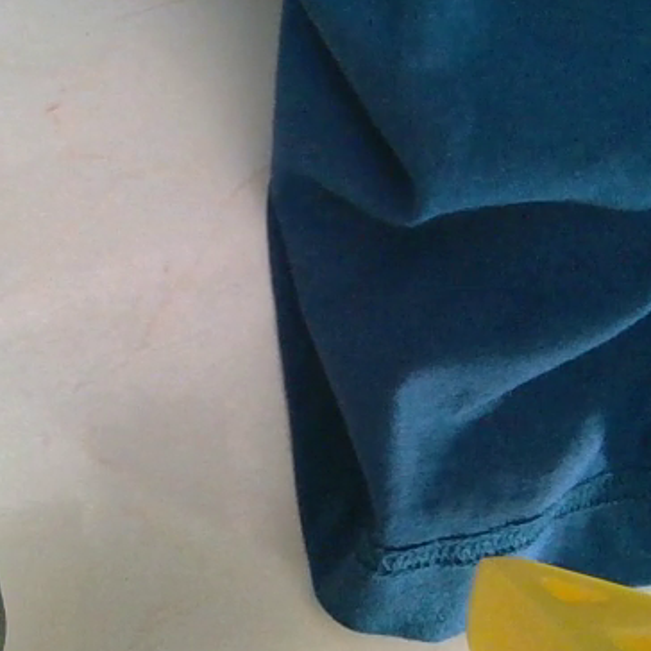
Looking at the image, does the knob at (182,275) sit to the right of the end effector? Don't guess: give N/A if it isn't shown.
N/A
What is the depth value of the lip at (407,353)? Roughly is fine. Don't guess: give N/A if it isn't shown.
N/A
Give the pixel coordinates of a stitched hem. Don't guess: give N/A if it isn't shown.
(456,557)
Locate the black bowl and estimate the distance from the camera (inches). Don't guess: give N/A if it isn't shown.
N/A
